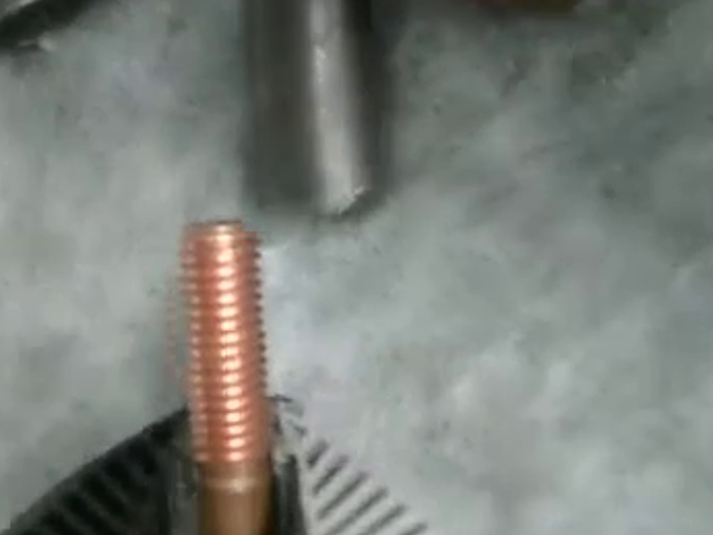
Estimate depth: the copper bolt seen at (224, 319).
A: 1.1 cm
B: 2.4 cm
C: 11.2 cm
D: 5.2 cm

C

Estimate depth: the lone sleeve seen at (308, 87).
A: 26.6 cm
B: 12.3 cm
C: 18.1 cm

B

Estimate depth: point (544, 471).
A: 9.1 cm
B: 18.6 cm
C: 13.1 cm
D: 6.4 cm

C

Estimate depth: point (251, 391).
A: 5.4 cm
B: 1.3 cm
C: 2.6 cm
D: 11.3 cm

D

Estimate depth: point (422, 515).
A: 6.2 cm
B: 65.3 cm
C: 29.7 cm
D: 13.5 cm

D

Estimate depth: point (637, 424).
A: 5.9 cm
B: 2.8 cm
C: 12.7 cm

C

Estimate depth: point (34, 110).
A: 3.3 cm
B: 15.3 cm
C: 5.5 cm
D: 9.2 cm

B

